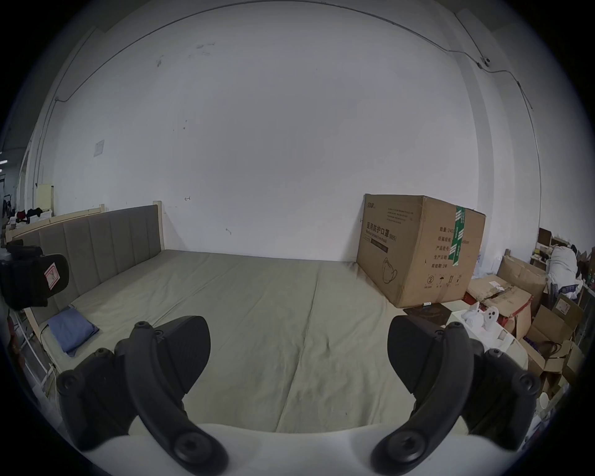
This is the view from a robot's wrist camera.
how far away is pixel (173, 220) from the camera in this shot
Approximately 43.7 in.

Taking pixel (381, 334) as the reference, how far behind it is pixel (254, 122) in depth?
Approximately 19.4 in.

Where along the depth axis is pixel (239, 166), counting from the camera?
Approximately 41.7 in.

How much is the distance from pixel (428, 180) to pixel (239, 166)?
Approximately 56.5 in.

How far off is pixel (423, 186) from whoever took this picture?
Approximately 44.5 in.

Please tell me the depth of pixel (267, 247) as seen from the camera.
Approximately 46.9 in.

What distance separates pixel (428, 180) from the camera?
Approximately 43.9 in.

